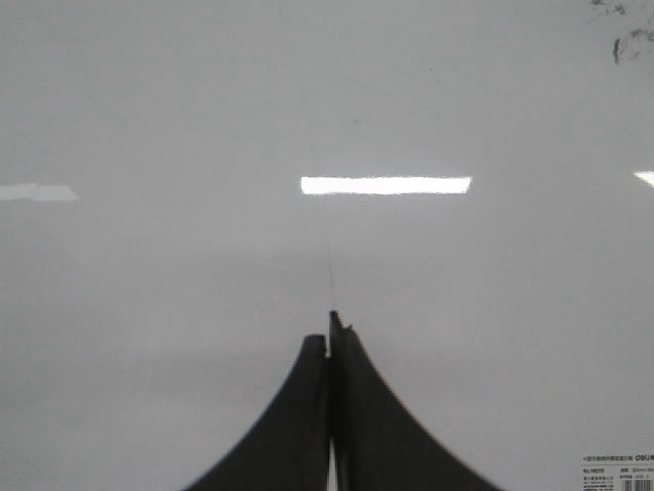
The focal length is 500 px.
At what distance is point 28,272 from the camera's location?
329 mm

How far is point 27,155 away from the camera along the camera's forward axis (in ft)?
1.07

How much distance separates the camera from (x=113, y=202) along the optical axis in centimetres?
32.3

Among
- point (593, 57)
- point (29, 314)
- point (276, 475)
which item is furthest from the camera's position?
point (29, 314)

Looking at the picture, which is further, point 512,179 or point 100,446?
point 100,446

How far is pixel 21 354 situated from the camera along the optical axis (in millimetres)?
333

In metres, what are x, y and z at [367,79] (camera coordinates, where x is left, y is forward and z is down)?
(-0.027, 0.311, -0.095)

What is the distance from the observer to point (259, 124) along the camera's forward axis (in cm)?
31.6

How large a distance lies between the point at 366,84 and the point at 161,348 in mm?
212

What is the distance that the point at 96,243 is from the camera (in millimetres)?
325

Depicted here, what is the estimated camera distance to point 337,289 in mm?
319

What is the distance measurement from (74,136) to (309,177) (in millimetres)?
152

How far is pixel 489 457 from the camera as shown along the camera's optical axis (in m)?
0.32

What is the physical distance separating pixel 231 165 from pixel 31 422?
216mm

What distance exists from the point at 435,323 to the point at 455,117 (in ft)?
0.42

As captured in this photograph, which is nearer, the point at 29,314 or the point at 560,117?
the point at 560,117

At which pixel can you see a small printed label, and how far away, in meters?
(616,473), 0.317 meters

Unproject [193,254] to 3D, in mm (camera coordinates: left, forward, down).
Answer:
(83, 322, 13)
